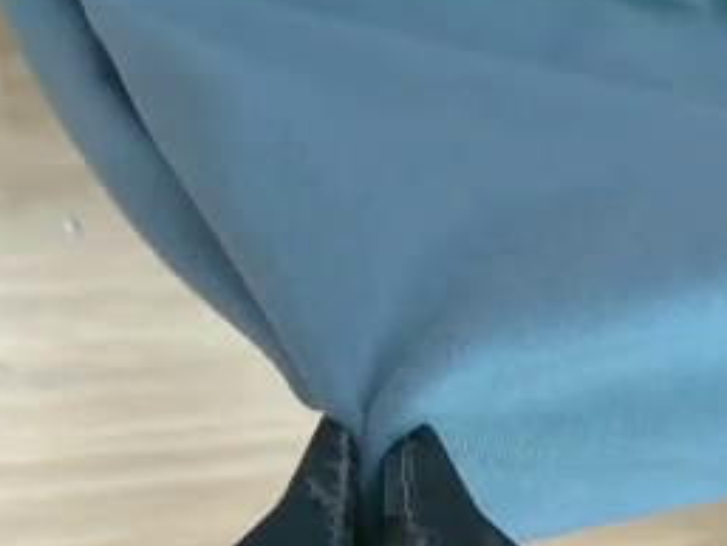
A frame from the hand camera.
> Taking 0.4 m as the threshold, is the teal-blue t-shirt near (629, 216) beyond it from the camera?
no
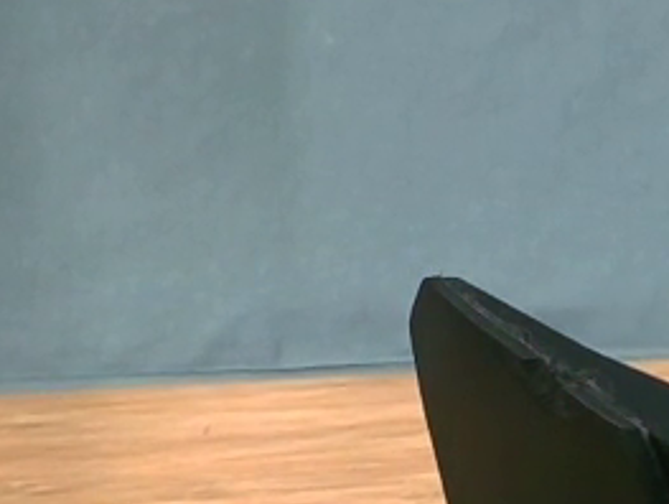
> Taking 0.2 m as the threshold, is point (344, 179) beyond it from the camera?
yes
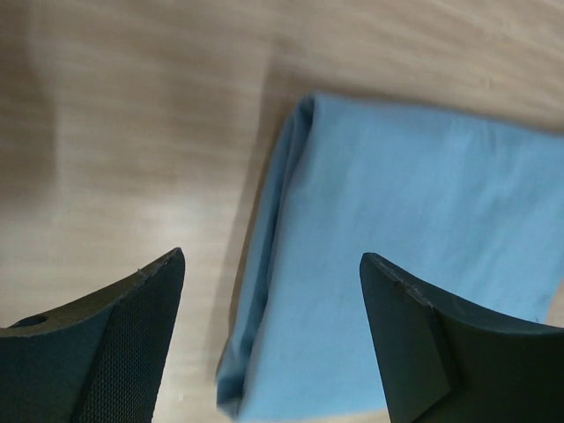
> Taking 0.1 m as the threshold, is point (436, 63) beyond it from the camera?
yes
